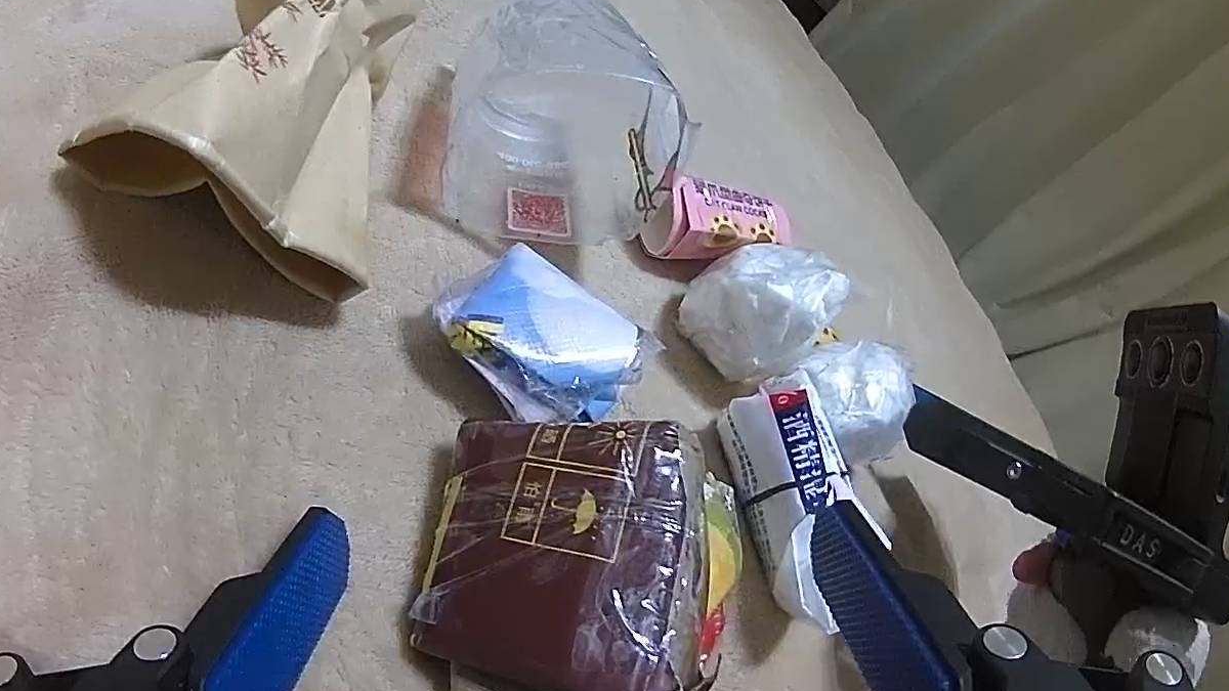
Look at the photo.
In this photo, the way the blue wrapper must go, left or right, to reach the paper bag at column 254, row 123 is left.
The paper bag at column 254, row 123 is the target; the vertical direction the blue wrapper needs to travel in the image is up.
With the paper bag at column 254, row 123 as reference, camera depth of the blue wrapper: farther.
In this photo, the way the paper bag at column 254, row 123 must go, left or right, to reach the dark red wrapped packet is right.
